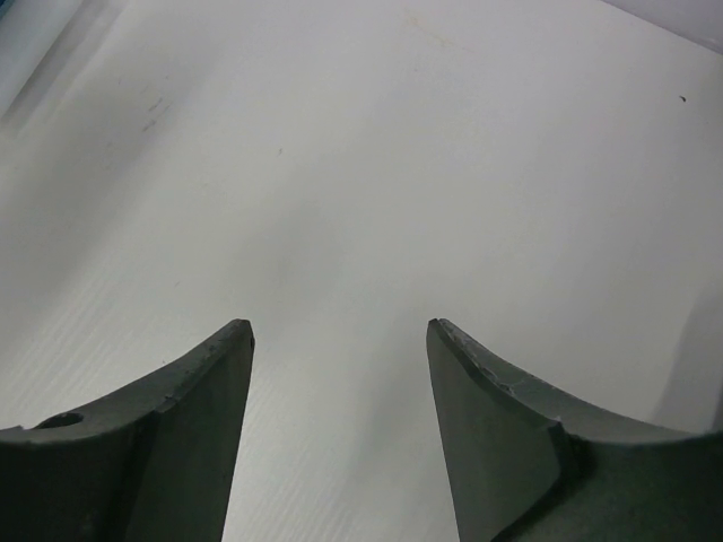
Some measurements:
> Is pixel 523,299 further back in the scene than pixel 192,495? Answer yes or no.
Yes
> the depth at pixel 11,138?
0.310 m
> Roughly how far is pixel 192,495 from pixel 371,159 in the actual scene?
0.253 m
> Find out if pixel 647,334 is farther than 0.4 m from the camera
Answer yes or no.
No
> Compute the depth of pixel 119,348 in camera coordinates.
0.275 m
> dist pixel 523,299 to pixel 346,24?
0.224 m
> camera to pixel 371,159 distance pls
0.313 m
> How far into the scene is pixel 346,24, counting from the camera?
0.342 m
